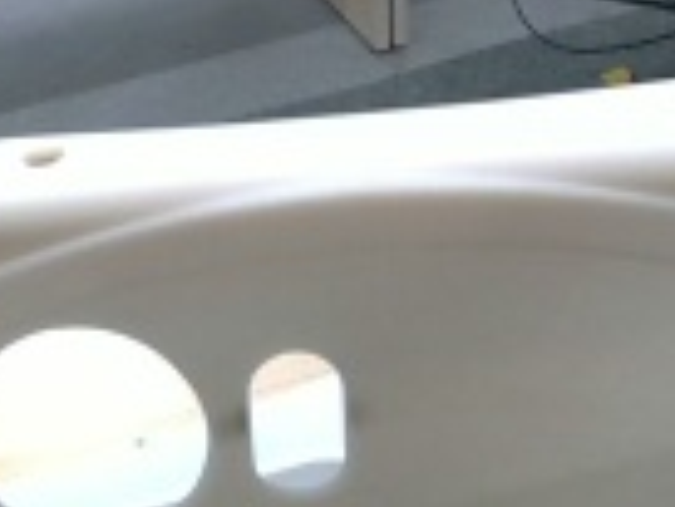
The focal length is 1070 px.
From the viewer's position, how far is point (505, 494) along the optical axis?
8.7cm

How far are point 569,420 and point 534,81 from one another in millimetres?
1743

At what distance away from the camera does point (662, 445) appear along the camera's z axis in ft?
0.283

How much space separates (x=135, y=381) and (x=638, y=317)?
0.346 metres

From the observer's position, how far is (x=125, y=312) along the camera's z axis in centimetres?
7.5

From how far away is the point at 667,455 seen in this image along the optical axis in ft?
0.285

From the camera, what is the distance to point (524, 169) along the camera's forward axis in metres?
0.075

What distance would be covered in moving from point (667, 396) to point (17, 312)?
1.92 inches

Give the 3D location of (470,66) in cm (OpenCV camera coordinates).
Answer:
(22.3, -32.1, 182.3)

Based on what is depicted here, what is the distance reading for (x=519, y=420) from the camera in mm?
84

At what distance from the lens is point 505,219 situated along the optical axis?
7.5 centimetres

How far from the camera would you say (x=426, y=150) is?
2.99 inches

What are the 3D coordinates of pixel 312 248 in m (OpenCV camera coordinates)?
(-0.002, 0.000, 0.075)

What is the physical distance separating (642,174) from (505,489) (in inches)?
1.08

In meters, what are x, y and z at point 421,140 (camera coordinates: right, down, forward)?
(0.006, -0.008, 0.077)

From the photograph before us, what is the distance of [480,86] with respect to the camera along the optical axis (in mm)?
1766
